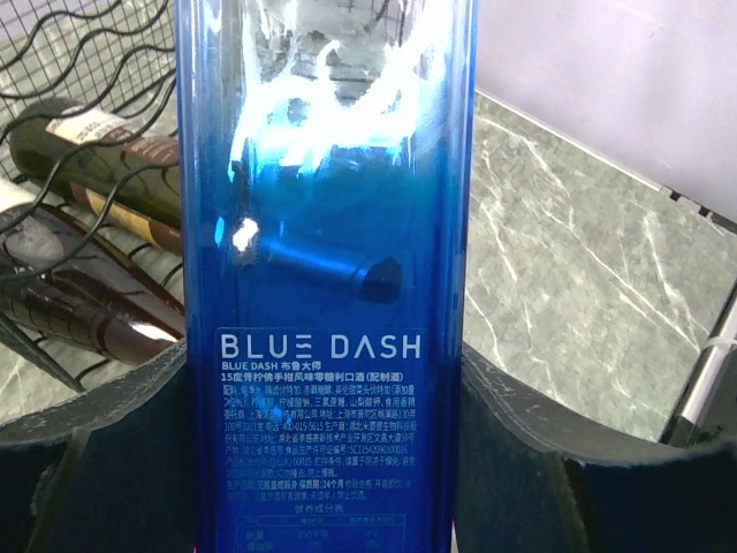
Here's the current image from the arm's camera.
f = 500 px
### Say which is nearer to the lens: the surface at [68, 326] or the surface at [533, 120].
surface at [68, 326]

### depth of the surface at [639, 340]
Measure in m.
0.378

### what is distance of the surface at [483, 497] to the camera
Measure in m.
0.092

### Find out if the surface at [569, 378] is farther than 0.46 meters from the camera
no

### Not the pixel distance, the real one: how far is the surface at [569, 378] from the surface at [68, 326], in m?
0.326

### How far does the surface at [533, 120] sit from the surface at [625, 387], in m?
0.330

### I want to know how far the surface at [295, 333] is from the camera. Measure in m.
0.100

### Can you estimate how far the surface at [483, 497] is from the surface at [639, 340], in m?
0.340

